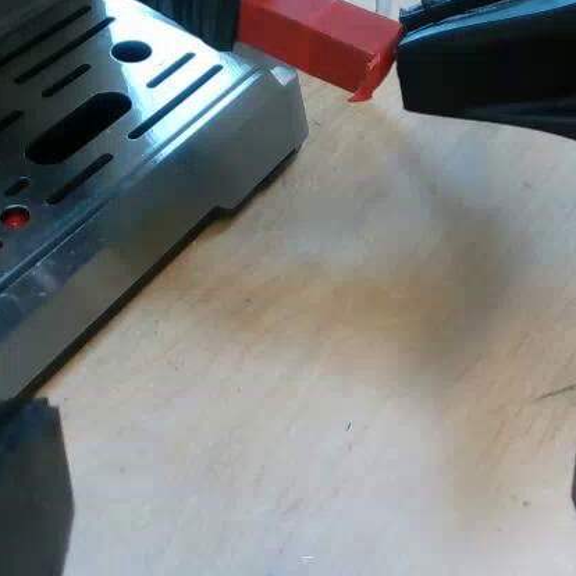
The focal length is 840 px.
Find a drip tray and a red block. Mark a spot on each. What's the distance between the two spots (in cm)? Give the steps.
Drip tray: pixel (16, 192), depth: about 33.2 cm
Red block: pixel (331, 39), depth: about 23.2 cm
Difference across the image: about 12.4 cm
Depth difference = 33.2 - 23.2 = 10.0 cm
Distance = sqrt(difference across the image^2 + depth difference^2) = sqrt(12.4^2 + 10.0^2) = 15.9 cm
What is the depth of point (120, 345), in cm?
35.4
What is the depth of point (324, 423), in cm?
33.8
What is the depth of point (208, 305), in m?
0.373
